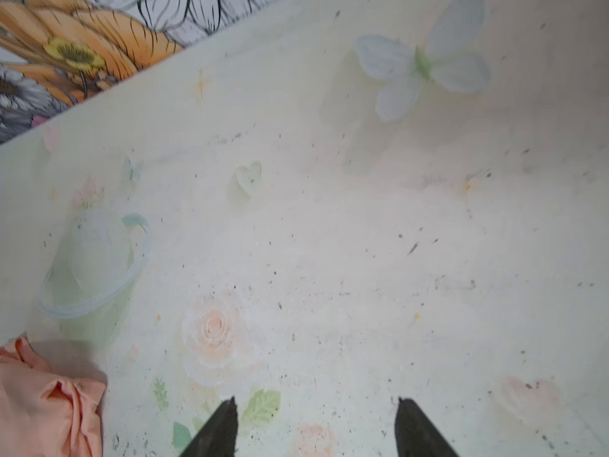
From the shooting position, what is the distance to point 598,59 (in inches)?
7.57

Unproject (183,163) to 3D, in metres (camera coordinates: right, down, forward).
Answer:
(-0.146, -0.072, 0.362)

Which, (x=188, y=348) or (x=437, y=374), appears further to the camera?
(x=188, y=348)

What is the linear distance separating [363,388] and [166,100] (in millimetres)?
392

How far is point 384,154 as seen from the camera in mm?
250

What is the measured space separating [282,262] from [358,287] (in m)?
0.08

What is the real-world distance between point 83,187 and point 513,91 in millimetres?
544

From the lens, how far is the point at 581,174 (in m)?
0.19

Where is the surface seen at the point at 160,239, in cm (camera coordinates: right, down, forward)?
(-17.8, 1.5, 36.6)

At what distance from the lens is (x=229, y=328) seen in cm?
30.3

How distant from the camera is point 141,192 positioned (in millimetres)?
393

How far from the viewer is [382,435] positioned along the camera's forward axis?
0.22 meters

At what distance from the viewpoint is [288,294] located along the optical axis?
0.28 metres

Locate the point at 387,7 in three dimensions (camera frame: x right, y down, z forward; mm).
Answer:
(75, -183, 267)

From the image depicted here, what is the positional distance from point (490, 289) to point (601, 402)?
0.09 metres

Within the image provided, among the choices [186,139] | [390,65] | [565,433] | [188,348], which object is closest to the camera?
[565,433]

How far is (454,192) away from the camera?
22.1cm

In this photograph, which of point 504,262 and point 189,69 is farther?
point 189,69

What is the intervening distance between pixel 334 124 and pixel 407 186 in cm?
9.0

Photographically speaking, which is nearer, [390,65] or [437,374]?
[437,374]

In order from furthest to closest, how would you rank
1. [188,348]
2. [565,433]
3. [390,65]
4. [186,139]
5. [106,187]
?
[106,187] > [186,139] > [188,348] > [390,65] > [565,433]

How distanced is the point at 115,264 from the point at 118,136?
0.17 metres

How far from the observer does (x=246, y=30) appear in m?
0.34
